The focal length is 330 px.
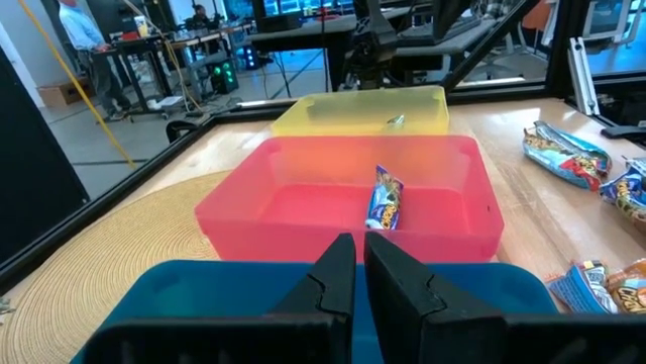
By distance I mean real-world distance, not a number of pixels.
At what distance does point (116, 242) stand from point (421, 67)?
2.939 ft

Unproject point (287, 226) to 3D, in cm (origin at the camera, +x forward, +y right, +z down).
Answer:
(26.7, -3.1, 3.3)

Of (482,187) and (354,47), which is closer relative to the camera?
(482,187)

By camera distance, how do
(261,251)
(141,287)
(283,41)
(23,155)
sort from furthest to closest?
(23,155) → (283,41) → (261,251) → (141,287)

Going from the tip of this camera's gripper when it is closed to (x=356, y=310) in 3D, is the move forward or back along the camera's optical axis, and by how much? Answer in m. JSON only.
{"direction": "forward", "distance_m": 0.112}

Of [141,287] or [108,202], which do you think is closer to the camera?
[141,287]

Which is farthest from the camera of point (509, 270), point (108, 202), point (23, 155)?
point (23, 155)

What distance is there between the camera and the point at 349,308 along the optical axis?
0.200 ft

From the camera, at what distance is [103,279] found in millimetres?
355

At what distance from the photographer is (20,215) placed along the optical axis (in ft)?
6.471

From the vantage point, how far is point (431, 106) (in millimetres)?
568

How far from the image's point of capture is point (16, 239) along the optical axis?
6.367 ft

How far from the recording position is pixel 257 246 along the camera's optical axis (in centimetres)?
29.2

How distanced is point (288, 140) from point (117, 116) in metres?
4.751

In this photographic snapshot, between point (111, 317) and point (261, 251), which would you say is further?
point (261, 251)

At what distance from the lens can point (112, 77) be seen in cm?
401.7

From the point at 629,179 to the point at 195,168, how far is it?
0.605 meters

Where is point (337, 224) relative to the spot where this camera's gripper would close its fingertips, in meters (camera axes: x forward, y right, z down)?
(0.267, 0.004, 0.025)

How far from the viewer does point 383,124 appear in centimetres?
56.5

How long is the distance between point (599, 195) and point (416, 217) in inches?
7.93

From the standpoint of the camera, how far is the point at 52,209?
2204 millimetres

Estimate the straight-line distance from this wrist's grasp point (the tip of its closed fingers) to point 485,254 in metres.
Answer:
0.164

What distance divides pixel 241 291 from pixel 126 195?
404 millimetres

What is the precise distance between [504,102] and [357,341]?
0.612 meters

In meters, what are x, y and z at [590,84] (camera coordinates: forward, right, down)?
(0.564, 0.463, -0.177)

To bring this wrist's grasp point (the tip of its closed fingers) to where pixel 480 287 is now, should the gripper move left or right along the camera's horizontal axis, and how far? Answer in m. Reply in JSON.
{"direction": "right", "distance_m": 0.088}

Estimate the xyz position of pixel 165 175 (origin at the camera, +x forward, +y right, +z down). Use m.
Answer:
(0.588, -0.289, -0.019)
